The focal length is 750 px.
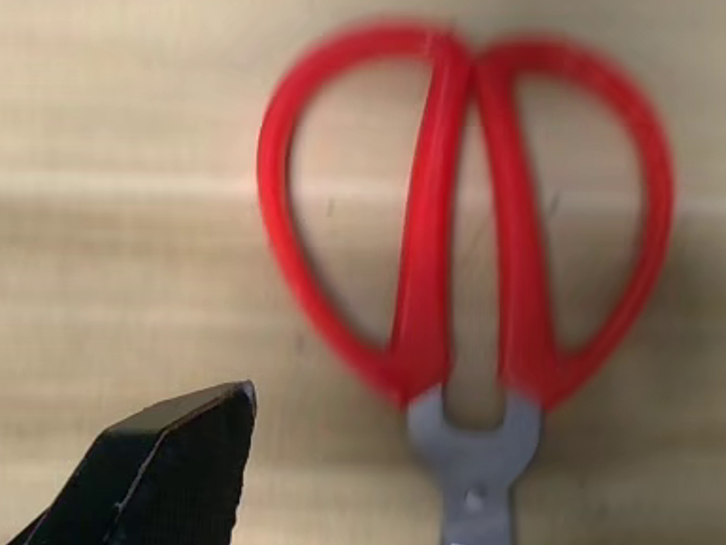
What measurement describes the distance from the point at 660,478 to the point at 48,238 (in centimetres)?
14.5

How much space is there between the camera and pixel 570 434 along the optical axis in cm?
16.0

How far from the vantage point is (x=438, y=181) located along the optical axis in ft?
0.55

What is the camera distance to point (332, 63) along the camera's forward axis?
17.7 centimetres

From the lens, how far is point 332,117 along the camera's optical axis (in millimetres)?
182

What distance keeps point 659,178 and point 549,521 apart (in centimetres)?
8.3

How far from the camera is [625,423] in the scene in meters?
0.16

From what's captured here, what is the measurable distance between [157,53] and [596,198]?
0.364 ft

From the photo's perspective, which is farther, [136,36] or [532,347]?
[136,36]

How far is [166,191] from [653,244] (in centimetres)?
11.1

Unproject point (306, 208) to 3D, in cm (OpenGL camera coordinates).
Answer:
(-1.3, 1.4, -17.5)

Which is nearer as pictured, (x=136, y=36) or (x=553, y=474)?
(x=553, y=474)

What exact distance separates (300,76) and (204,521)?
0.381 ft

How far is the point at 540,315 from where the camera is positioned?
15.9 centimetres

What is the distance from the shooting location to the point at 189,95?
18.5 centimetres

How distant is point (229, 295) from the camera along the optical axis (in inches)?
6.66

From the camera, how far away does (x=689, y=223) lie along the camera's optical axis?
0.581ft

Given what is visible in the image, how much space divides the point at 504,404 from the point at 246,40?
0.11m

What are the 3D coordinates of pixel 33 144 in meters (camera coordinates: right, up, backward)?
(-0.074, 0.029, -0.179)

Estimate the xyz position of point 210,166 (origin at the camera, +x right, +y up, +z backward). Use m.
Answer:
(-0.035, 0.024, -0.179)
